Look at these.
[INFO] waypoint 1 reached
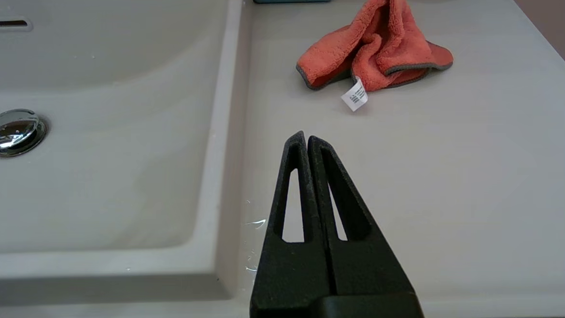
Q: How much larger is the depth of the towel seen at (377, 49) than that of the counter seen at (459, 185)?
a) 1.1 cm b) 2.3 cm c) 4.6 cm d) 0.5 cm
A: c) 4.6 cm
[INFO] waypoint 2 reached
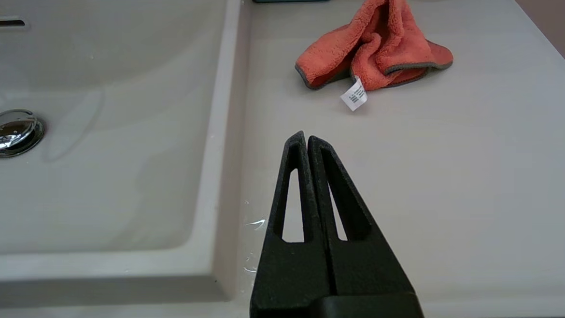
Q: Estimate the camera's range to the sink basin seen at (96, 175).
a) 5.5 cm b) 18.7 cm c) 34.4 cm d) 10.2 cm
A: c) 34.4 cm
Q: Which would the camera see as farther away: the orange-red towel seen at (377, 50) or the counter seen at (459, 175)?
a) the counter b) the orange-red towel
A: b) the orange-red towel
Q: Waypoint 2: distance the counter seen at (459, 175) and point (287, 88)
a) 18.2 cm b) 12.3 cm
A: a) 18.2 cm
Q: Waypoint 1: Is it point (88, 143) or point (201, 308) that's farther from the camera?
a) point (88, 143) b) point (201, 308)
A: a) point (88, 143)
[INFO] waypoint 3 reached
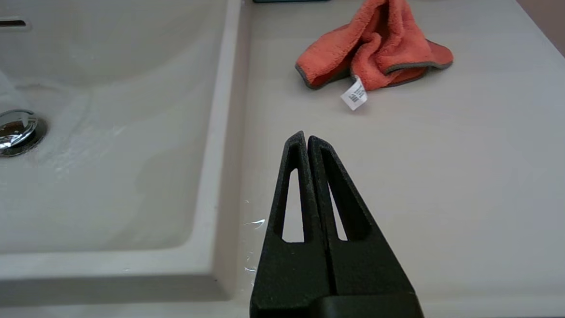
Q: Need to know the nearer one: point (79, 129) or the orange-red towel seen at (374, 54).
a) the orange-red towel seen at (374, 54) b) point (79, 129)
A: a) the orange-red towel seen at (374, 54)
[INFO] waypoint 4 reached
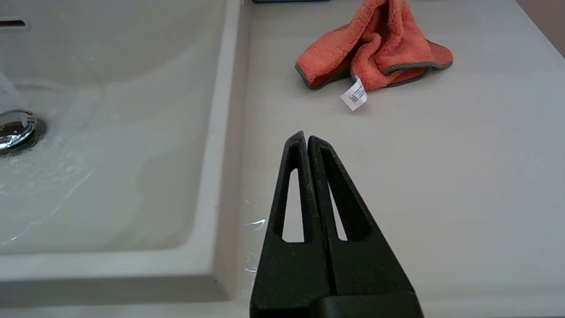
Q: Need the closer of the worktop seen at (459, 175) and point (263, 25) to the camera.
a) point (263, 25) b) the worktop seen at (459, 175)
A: b) the worktop seen at (459, 175)
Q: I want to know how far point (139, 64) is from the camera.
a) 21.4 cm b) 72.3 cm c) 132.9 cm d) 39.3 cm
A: d) 39.3 cm
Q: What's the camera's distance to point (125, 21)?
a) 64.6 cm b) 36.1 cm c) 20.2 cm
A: b) 36.1 cm
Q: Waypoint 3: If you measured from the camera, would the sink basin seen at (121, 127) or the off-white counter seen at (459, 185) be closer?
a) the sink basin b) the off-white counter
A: b) the off-white counter
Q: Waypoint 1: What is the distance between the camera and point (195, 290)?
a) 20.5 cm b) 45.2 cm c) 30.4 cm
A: a) 20.5 cm
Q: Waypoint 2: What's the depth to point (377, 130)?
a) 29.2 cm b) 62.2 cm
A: a) 29.2 cm
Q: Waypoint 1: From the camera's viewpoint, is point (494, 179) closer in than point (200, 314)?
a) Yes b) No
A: b) No
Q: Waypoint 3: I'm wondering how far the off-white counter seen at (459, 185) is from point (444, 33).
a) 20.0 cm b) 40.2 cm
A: a) 20.0 cm
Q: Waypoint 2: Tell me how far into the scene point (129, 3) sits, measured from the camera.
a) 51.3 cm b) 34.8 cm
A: b) 34.8 cm
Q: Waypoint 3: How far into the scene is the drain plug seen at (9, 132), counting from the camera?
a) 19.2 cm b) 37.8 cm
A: b) 37.8 cm
